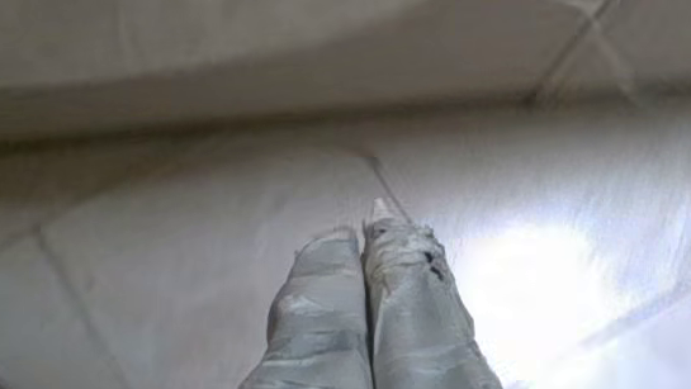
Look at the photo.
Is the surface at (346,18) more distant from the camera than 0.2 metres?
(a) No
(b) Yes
(b) Yes
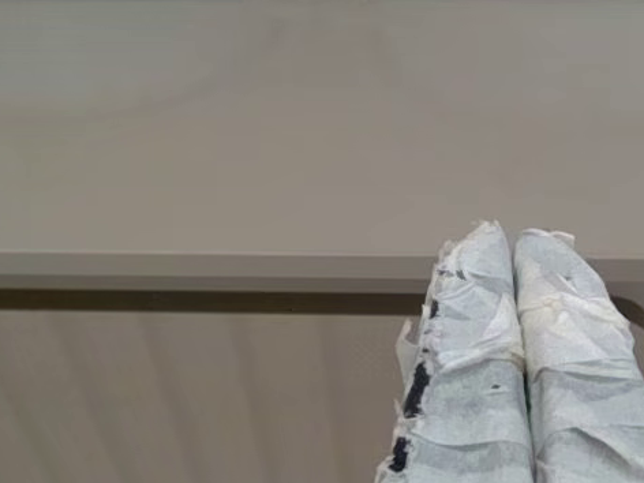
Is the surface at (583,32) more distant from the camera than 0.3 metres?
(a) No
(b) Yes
(b) Yes
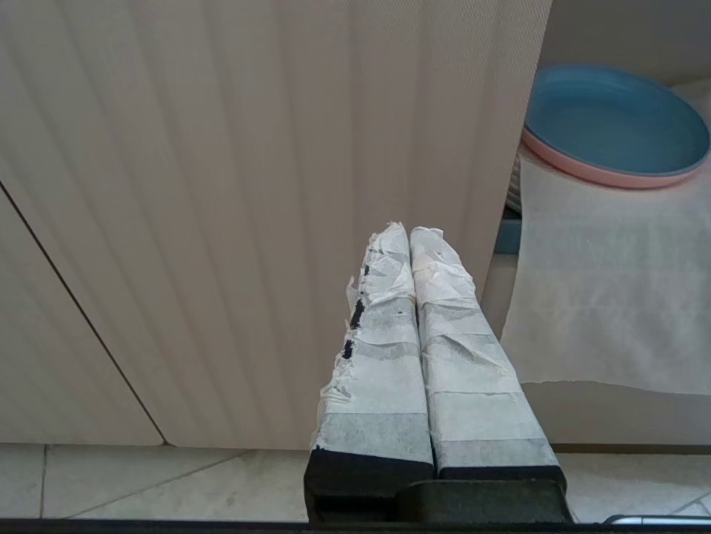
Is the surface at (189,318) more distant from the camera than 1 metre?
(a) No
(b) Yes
(a) No
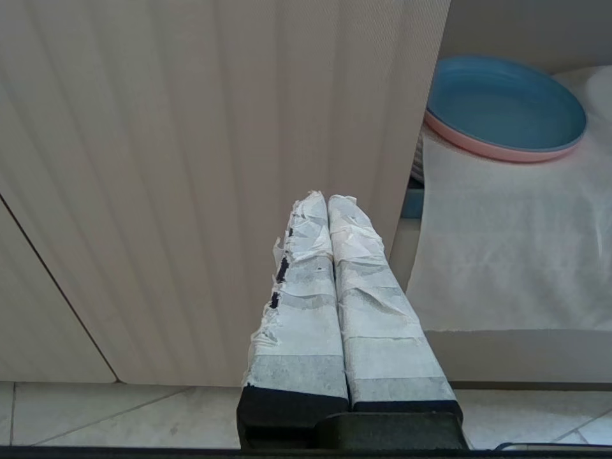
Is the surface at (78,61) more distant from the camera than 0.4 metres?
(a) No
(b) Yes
(a) No
